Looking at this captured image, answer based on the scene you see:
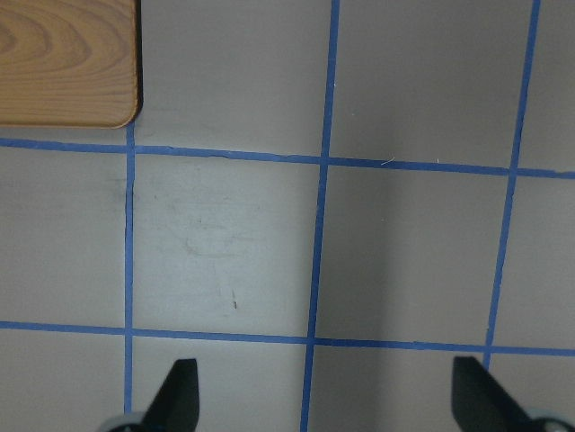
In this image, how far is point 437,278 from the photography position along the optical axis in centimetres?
54.7

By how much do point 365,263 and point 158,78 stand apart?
1.135ft

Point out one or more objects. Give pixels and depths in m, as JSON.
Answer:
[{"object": "wooden tray", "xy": [63, 58], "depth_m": 0.497}]

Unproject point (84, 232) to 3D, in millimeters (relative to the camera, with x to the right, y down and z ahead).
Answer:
(-265, 22, 530)

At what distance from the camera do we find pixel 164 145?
1.693ft

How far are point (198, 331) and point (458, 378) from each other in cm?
46.0

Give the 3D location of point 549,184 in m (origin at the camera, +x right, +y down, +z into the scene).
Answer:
(0.331, -0.040, 0.532)

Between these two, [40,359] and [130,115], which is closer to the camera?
[130,115]

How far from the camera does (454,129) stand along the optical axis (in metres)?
0.519

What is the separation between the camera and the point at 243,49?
50.1cm

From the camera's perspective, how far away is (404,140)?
520 mm

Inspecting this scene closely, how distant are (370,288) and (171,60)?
1.246 feet

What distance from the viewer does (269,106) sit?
0.512 meters

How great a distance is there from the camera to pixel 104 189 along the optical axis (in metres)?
0.523

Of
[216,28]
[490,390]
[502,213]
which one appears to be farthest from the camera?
[502,213]

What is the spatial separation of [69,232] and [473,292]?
0.530 m

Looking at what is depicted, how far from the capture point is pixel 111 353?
553mm

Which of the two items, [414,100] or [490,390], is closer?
[490,390]
